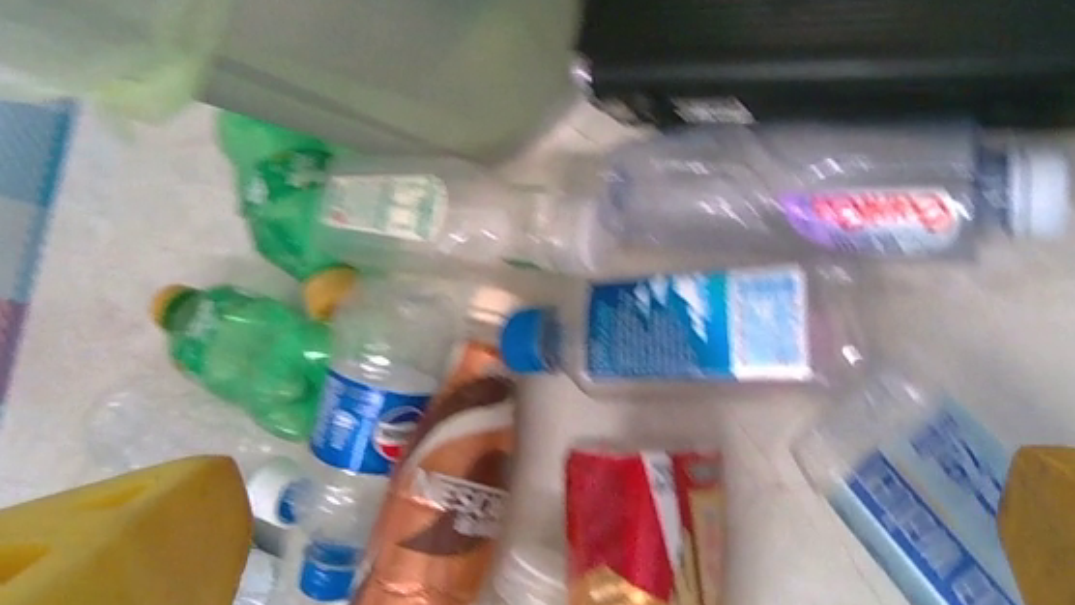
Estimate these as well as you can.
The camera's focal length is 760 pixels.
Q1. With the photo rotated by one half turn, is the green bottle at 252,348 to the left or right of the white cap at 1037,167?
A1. right

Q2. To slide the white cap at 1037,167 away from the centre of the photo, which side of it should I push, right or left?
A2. left

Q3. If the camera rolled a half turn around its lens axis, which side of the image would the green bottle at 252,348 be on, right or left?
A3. right

